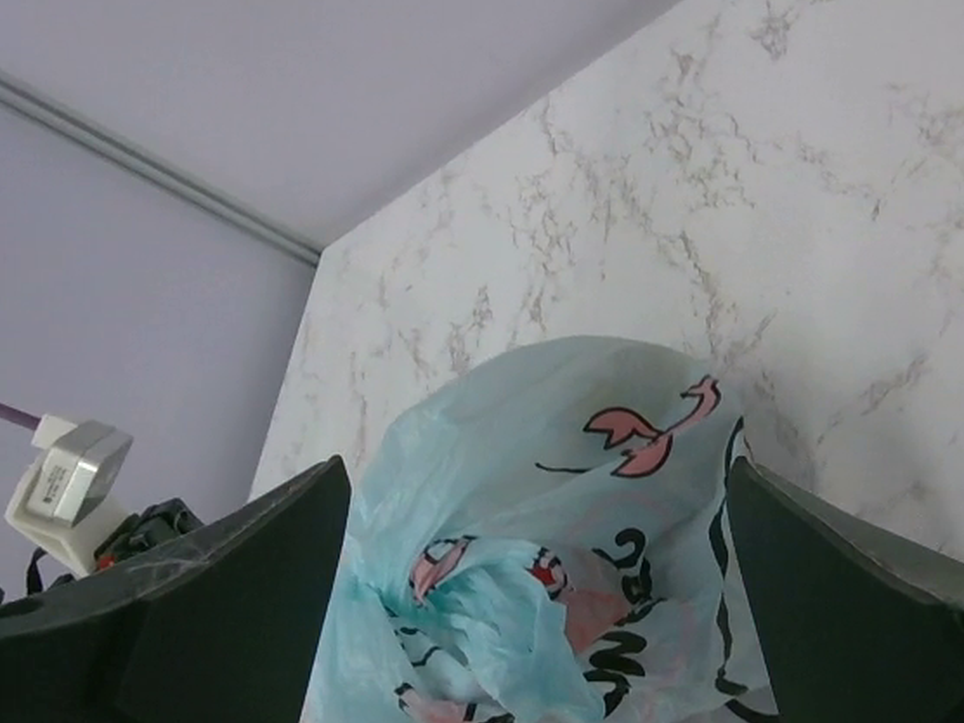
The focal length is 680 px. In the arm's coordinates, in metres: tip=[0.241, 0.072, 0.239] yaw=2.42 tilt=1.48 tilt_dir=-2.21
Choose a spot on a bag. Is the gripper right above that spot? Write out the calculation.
Bag: at (538, 626)
Going straight down, the gripper lands at: (911, 636)
Offset right in the image: about -0.075 m
Offset up in the image: about -0.007 m
Image right, in the arm's axes = (cos(yaw), sin(yaw)) = (cos(2.42), sin(2.42)) = (-0.751, 0.661)
Image up, in the arm's axes = (-sin(yaw), cos(yaw)) = (-0.661, -0.751)
Move = offset right * image right + offset up * image up = -0.075 * (-0.751, 0.661) + (-0.007) * (-0.661, -0.751) = (0.061, -0.044) m
New position = tip + move = (0.241, 0.072) + (0.061, -0.044) = (0.302, 0.028) m
Distance to move = sqrt(0.061^2 + (-0.044)^2) = 0.075 m
Lined up (within 0.02 m)? 0.075 >= 0.02, so no
